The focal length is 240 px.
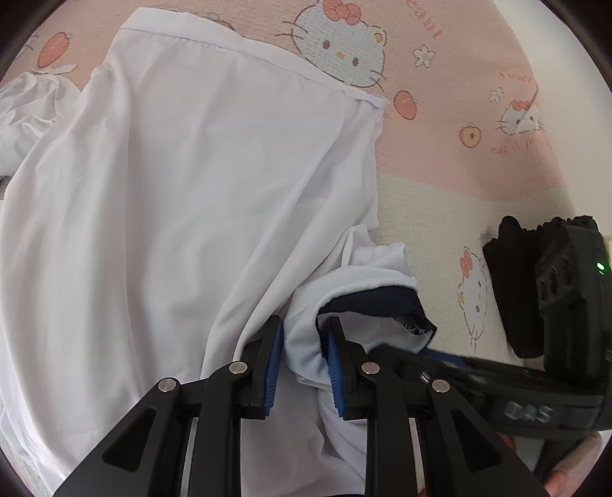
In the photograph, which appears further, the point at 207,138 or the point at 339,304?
the point at 207,138

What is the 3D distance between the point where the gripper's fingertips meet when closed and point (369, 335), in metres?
0.041

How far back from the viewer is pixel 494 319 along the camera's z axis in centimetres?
28.0

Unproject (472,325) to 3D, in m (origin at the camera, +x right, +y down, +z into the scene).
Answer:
(0.221, 0.085, 0.238)

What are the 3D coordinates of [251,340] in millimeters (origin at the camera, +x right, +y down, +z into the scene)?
(-25, 40, 109)

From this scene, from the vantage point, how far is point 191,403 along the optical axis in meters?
0.063

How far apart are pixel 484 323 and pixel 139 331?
1.280ft

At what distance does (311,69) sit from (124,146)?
24.9 centimetres

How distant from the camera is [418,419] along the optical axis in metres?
0.060

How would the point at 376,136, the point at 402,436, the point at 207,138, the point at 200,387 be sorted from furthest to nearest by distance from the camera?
1. the point at 376,136
2. the point at 207,138
3. the point at 200,387
4. the point at 402,436

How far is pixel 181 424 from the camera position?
2.27 inches

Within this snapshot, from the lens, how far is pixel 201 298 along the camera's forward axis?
10.8cm

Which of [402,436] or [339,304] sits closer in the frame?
[402,436]

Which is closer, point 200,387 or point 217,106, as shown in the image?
point 200,387

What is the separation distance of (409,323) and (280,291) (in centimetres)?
8.1

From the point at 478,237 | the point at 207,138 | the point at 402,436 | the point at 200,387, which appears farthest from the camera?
the point at 478,237

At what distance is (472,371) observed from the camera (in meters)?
0.095

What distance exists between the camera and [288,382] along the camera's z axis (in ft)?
0.409

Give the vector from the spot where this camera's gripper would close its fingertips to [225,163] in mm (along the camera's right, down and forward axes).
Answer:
(-52, -100, 13)

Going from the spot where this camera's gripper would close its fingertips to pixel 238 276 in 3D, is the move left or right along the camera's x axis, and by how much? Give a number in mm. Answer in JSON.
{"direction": "left", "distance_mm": 34}

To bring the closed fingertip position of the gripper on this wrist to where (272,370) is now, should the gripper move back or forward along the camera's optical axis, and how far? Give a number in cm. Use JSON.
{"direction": "back", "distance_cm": 4.7}

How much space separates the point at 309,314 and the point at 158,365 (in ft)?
0.271

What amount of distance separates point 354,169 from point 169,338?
0.583 feet

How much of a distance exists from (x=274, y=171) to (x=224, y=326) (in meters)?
0.109

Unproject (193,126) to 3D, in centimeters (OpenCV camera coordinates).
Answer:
(-8.1, -9.9, 14.0)

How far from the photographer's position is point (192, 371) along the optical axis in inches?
3.91

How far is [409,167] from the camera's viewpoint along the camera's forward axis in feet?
0.922
